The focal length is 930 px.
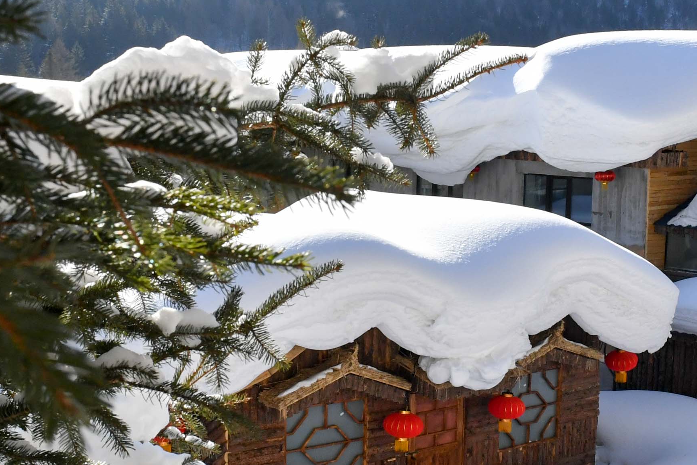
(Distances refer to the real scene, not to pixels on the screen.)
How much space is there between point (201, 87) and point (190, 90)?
1.7 inches

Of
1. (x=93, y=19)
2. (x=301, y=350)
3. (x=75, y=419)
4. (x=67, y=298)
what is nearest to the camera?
(x=75, y=419)

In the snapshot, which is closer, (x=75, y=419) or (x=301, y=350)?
(x=75, y=419)

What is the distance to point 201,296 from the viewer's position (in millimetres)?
7872

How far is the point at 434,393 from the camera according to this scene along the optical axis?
9448mm

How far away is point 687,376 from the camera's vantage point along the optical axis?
13690 millimetres

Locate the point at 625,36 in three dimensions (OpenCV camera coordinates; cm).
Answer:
(513, -361, 1706)

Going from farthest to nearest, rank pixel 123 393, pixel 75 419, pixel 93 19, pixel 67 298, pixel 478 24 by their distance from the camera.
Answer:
pixel 478 24 > pixel 93 19 > pixel 123 393 > pixel 67 298 > pixel 75 419

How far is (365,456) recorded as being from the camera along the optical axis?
9522mm

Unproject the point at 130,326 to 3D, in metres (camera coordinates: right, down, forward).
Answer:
(-0.56, 0.25, 2.47)

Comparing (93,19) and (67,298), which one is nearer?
(67,298)

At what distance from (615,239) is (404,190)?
463 centimetres

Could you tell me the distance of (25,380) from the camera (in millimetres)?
1007

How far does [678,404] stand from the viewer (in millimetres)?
12786

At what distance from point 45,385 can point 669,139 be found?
1507cm

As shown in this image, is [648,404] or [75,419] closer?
[75,419]

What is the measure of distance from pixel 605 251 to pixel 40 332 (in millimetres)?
9650

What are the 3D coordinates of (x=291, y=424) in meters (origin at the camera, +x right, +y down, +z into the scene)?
(-0.56, 1.90, 9.14)

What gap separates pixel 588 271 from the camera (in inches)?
395

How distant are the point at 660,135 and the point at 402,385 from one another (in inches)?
306

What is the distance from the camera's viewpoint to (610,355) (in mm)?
10847

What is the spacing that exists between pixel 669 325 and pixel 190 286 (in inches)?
350

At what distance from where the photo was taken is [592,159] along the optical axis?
15.2m
